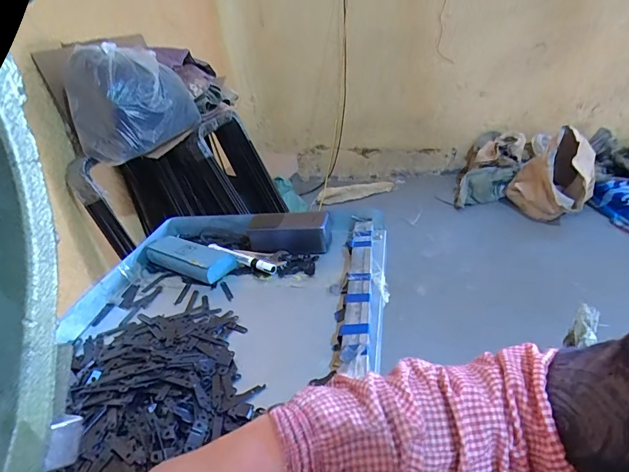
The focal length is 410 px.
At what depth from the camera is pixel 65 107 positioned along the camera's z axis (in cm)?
135.4

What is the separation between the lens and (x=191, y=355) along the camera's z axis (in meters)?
0.475

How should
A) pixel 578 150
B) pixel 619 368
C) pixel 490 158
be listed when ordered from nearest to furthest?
1. pixel 619 368
2. pixel 578 150
3. pixel 490 158

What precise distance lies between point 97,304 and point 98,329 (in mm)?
43

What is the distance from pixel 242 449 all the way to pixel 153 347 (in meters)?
0.266

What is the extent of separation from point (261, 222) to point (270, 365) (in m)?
0.326

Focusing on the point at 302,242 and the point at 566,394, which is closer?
the point at 566,394

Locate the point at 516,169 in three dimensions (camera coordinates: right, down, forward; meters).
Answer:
(1.167, -0.383, 2.373)

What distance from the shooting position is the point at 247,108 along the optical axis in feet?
8.694

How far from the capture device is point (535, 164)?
2.067 metres

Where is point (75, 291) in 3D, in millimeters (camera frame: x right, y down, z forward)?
(-817, 189, 1410)

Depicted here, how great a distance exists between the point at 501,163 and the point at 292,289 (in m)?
2.130

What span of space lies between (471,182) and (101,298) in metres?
2.188

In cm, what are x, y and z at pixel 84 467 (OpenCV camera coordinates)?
(-19.6, 19.8, 35.3)

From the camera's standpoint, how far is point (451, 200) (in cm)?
234.7

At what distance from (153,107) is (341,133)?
1413 millimetres

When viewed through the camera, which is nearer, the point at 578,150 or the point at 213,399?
the point at 213,399

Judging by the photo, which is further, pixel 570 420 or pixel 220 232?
pixel 220 232

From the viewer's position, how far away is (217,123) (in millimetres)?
1640

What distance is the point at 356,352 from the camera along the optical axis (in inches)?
17.03

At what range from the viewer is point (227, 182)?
1.584 meters

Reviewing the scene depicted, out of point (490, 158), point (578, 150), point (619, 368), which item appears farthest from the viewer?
point (490, 158)

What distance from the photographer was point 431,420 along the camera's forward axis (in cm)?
30.3
